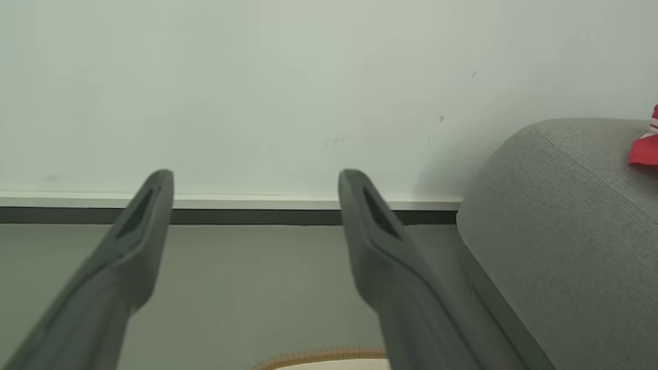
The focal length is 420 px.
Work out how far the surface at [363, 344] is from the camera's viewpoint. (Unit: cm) 65.6 centimeters
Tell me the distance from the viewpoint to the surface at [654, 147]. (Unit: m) 0.561 meters
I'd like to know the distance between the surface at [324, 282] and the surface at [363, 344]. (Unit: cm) 12.7 centimeters
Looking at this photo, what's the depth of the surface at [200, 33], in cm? 56.9 centimeters
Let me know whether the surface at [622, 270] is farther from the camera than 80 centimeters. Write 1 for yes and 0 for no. 0
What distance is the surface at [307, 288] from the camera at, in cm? 71.7 centimeters
